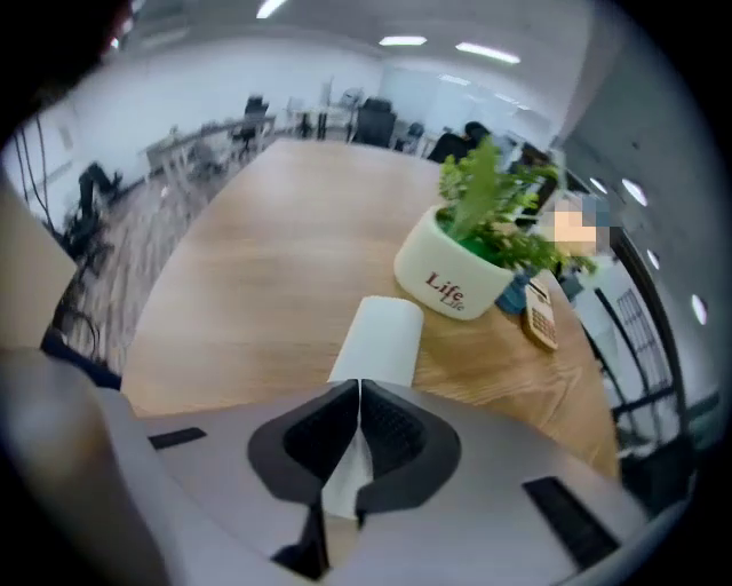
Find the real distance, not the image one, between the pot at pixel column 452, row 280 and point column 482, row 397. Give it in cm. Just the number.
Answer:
11.9
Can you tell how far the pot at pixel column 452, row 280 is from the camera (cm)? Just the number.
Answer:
14.7
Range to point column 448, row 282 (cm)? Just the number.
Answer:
14.9
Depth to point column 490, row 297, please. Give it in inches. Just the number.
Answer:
5.8
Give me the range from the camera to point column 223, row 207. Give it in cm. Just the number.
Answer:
21.6
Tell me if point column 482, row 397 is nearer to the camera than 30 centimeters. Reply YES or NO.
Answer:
YES.
